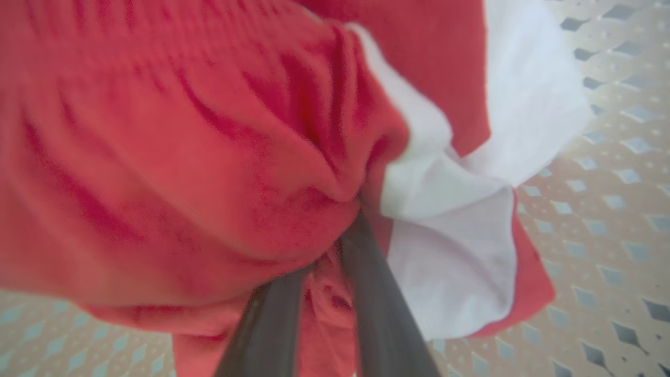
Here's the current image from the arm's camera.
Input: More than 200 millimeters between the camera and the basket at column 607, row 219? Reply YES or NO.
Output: NO
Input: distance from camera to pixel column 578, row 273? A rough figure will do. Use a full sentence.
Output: Looking through the camera, pixel column 578, row 273 is about 109 millimeters away.
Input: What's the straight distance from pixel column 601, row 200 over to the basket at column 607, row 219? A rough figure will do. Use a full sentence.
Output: The segment joining pixel column 601, row 200 and the basket at column 607, row 219 has a length of 9 millimeters.
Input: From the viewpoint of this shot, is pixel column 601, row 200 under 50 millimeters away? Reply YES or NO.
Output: NO
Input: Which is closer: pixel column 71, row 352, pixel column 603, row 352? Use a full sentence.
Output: Between pixel column 71, row 352 and pixel column 603, row 352, the one that comes first in depth is pixel column 603, row 352.
